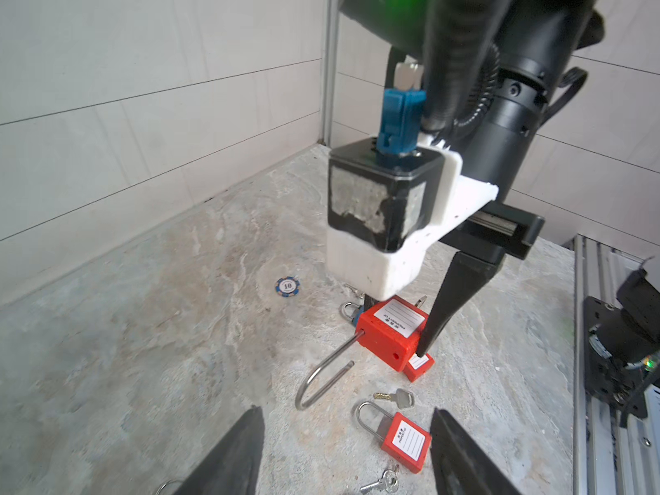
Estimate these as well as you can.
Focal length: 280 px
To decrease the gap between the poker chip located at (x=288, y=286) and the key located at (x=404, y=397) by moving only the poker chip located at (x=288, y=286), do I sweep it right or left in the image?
right
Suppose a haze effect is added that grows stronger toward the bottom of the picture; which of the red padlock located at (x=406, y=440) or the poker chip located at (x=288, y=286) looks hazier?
the red padlock
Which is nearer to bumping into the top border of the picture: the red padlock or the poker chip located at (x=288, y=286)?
the poker chip
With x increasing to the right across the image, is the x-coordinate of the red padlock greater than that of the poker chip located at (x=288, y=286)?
yes
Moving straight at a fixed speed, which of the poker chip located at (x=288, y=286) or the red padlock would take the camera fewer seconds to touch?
the red padlock
